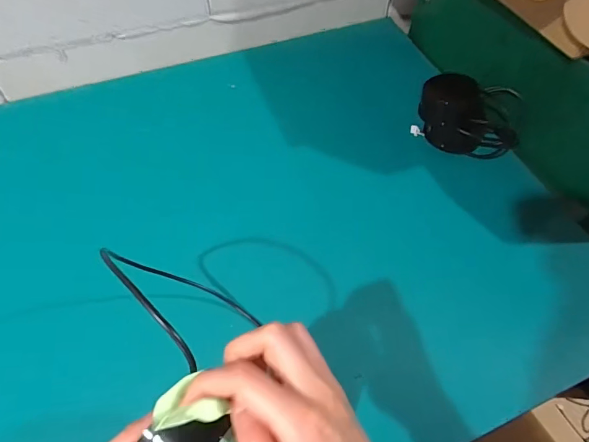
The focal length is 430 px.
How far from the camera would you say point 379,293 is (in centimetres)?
45.7

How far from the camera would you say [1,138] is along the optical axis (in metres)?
0.566

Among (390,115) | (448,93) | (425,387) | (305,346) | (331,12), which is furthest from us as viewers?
(331,12)

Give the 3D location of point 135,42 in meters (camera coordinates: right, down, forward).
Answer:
(-0.221, -0.248, 0.602)

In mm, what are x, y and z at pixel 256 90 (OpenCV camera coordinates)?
(-54, -190, 627)

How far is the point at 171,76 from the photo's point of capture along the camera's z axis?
632 millimetres

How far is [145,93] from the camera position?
60.8 cm

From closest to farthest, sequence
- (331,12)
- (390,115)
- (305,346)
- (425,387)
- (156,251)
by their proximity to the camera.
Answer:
(305,346)
(425,387)
(156,251)
(390,115)
(331,12)

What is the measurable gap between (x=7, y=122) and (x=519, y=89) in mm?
678

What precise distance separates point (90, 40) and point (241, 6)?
0.708 ft

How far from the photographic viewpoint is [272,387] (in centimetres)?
22.6

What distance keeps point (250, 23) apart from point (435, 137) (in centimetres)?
33.1

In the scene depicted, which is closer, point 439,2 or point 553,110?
point 553,110

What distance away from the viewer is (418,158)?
1.855 ft

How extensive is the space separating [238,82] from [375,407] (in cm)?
47.0

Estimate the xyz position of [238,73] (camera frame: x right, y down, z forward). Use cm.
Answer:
(-8.2, -21.9, 64.1)

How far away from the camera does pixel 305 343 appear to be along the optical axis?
10.01 inches

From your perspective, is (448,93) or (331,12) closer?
(448,93)

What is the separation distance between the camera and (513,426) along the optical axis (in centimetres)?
56.3

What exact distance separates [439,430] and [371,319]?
116 mm

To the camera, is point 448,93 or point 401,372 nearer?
point 401,372

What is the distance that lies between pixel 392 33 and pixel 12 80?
1.862 ft

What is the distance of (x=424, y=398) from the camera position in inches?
15.71
